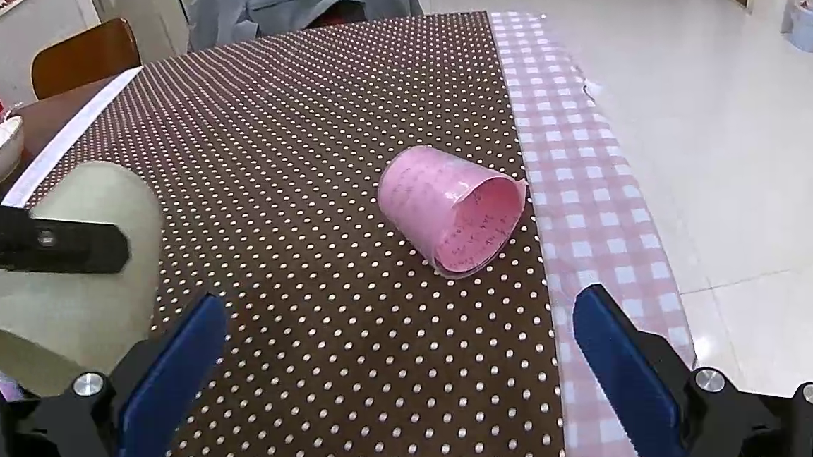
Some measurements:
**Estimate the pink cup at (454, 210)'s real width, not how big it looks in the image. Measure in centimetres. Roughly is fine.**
6

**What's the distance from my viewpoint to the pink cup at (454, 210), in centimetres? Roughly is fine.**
23

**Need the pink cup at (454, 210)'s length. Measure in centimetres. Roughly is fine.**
9

